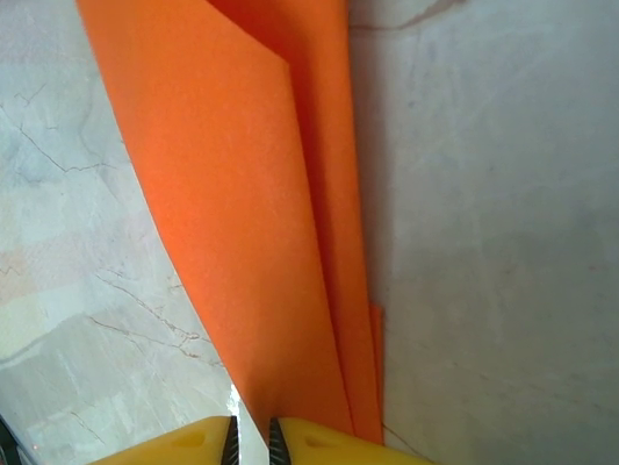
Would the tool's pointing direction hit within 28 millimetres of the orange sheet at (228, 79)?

No

